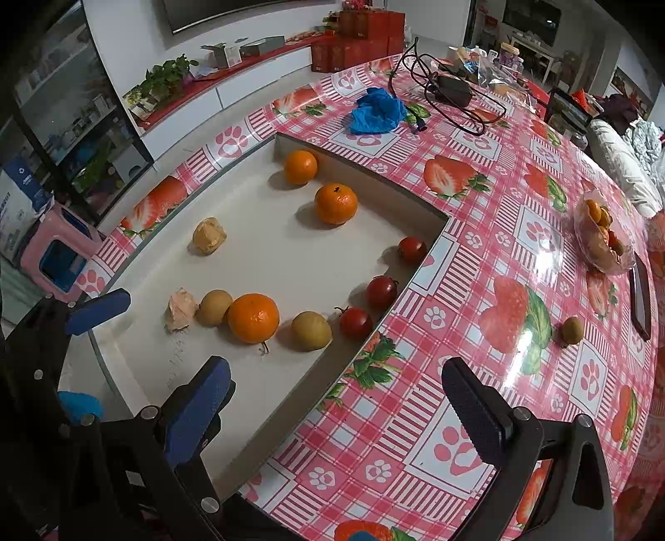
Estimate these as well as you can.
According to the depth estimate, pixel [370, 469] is 14.4 cm from the camera.
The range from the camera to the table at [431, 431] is 15.4 cm.
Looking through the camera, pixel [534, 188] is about 25.5 cm away.
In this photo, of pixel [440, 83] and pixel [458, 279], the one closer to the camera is pixel [458, 279].
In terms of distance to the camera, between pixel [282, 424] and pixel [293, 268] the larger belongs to pixel [293, 268].
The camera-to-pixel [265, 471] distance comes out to 14.4 cm.
